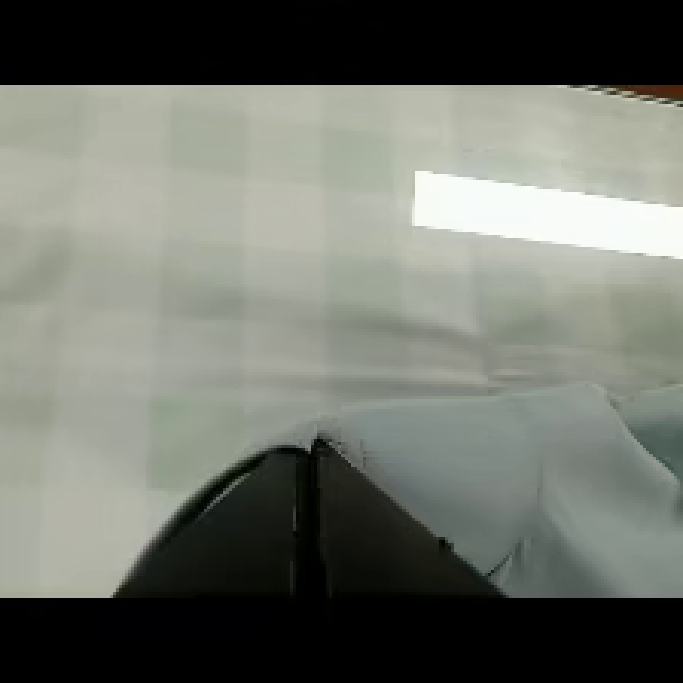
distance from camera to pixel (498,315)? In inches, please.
14.0 inches.
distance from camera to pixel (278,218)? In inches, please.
13.7 inches.
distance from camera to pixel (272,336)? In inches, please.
12.7 inches.
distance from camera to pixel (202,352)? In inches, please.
12.3 inches.
